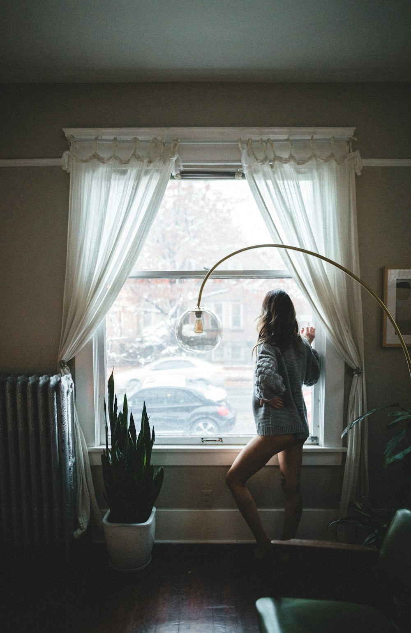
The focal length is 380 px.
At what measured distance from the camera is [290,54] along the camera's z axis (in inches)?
85.7

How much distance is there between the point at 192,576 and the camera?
2.21 m

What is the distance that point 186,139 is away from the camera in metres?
2.45

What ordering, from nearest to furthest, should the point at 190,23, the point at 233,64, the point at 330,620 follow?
the point at 330,620 → the point at 190,23 → the point at 233,64

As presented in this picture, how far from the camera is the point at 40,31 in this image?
1.99 m

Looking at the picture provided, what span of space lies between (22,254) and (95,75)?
1.22 metres

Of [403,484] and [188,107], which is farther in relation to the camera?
[188,107]

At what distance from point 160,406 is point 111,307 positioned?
29.4 inches

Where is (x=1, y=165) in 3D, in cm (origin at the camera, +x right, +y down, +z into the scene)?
(-134, -99, 249)

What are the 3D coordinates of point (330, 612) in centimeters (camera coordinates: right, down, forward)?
(46, 108, 139)

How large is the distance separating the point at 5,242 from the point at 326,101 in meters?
2.30

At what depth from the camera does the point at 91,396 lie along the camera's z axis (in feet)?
8.29

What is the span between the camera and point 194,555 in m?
2.40

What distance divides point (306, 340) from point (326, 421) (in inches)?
23.3

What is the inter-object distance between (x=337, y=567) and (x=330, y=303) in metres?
1.59

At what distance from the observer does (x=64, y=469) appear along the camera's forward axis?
2.26 m

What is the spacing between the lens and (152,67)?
90.2 inches

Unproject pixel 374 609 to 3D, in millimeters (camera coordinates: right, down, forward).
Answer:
(629, 1091, 1416)

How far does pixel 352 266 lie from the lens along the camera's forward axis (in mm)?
2416

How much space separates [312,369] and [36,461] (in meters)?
1.76

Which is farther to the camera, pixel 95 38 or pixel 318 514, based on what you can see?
pixel 318 514

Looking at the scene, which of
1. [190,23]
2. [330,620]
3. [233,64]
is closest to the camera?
[330,620]
